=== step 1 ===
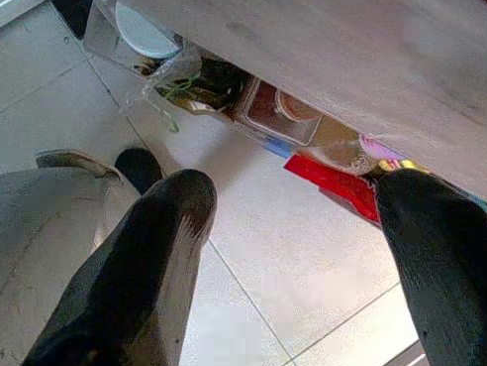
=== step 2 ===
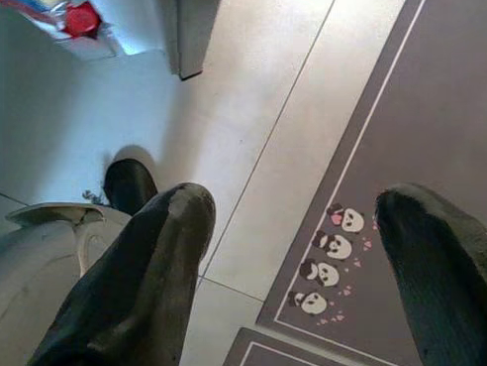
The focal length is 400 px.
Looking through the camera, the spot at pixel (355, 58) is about 0.65 m away.
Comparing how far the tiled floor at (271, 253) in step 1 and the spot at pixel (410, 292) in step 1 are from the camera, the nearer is the spot at pixel (410, 292) in step 1.
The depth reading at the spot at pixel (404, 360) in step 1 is 0.74 m.
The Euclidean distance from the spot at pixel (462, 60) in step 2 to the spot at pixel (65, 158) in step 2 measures 0.67 m.
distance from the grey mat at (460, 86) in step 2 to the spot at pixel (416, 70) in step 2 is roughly 0.09 m
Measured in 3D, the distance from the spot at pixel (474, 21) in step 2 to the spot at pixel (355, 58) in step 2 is 0.22 m.
